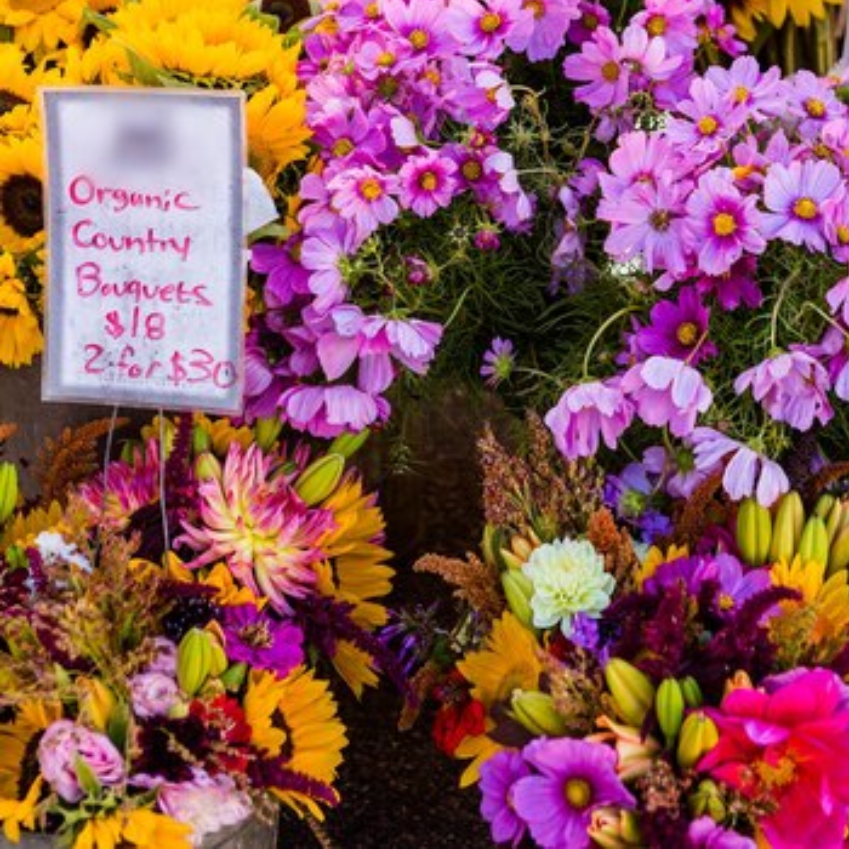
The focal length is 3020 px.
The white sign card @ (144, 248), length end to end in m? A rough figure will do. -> 0.2 meters
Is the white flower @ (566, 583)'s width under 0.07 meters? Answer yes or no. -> yes
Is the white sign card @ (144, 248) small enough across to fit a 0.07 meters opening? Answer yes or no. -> no
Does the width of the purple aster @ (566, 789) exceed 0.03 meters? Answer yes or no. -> yes
